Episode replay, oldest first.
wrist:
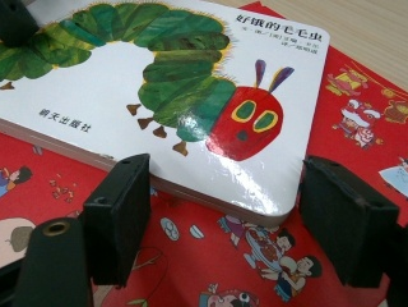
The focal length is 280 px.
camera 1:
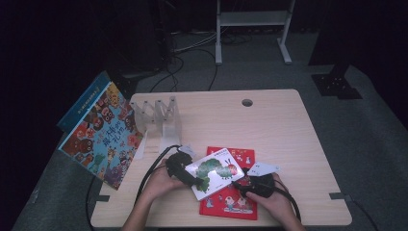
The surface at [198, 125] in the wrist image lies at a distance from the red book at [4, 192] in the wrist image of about 8.3 cm.
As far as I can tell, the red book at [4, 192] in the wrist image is 11.0 cm from the camera.
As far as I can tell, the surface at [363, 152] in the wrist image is 12.4 cm from the camera.
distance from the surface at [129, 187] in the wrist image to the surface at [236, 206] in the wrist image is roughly 3.4 cm
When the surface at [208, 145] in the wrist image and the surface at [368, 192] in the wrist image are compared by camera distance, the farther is the surface at [208, 145] in the wrist image.
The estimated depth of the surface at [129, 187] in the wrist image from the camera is 7.0 cm.
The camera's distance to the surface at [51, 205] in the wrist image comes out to 10.7 cm.
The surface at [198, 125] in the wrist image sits 10.2 cm from the camera.
